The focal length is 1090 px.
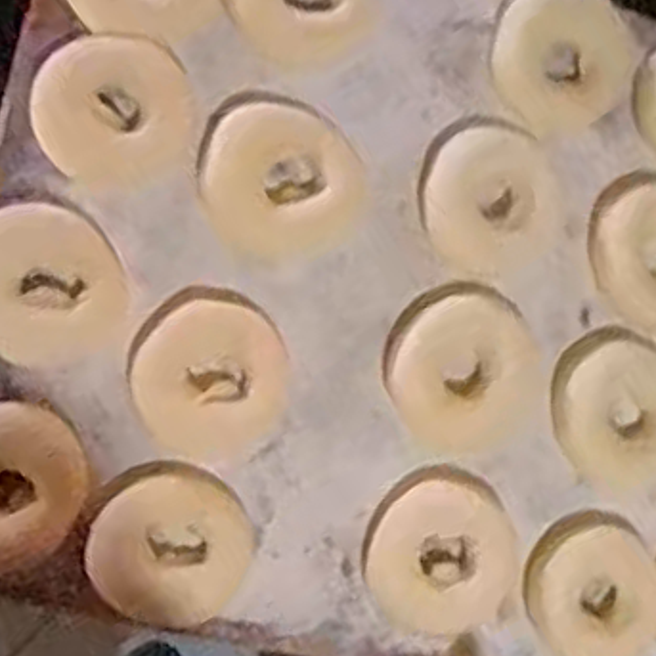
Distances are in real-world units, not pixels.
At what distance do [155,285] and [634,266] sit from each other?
0.283m

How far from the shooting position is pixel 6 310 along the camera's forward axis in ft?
1.894

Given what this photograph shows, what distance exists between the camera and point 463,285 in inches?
24.72

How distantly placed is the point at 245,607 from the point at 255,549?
31 mm

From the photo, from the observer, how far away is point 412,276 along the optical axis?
0.624m

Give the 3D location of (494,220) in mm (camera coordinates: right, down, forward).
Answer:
(97, -62, 634)

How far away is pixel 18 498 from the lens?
572mm

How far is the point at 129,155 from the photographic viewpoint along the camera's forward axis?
60.2 centimetres

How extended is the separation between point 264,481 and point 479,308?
0.514 feet

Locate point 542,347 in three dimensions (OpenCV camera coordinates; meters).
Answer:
(0.126, 0.011, 0.636)

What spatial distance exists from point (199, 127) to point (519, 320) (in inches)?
8.27

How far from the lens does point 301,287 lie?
0.615m

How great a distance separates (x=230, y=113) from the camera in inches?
24.05

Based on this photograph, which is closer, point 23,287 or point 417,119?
point 23,287

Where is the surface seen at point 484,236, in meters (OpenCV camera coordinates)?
(0.091, -0.053, 0.633)

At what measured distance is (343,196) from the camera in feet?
2.042

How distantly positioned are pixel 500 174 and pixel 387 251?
81 mm

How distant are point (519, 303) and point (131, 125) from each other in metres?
0.238

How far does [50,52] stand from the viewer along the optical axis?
0.598 meters
